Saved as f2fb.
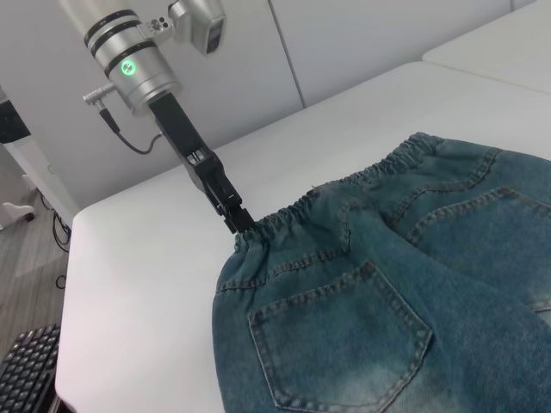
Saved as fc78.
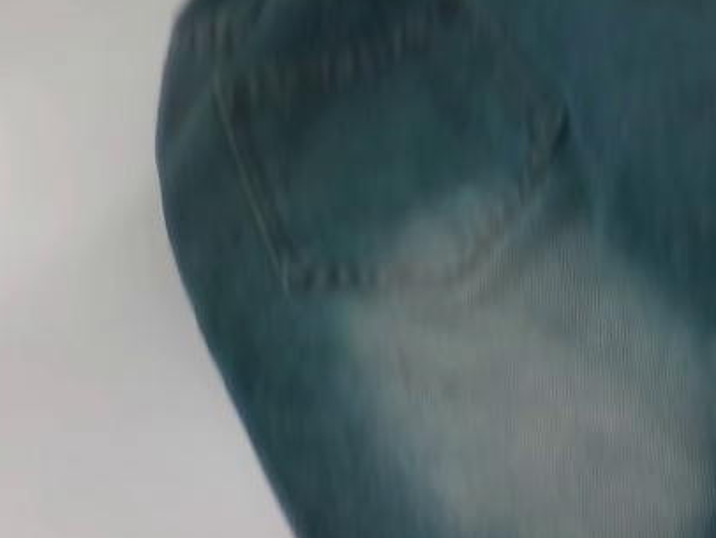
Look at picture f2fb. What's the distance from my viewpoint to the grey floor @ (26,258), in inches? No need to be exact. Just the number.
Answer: 95
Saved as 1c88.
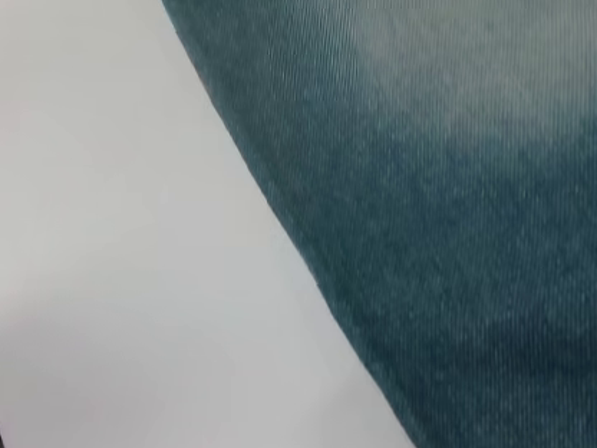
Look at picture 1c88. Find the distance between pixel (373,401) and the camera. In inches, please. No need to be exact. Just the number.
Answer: 9
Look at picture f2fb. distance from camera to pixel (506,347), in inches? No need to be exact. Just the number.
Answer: 12
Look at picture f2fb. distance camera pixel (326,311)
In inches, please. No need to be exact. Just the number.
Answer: 16
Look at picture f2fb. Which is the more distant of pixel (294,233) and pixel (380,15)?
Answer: pixel (380,15)
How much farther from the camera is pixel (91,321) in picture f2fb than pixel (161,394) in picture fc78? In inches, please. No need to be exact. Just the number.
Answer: 5
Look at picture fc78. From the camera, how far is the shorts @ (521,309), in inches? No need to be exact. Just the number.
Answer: 14
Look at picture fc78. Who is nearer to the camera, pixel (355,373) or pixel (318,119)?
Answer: pixel (355,373)
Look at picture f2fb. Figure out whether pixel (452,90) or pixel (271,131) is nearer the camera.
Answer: pixel (452,90)
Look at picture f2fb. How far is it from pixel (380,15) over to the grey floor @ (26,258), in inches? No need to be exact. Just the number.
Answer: 83
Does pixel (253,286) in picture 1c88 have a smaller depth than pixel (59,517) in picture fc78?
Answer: Yes.
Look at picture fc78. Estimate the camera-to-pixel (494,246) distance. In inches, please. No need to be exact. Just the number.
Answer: 14
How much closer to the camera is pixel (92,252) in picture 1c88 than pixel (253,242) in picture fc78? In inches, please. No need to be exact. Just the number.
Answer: 5
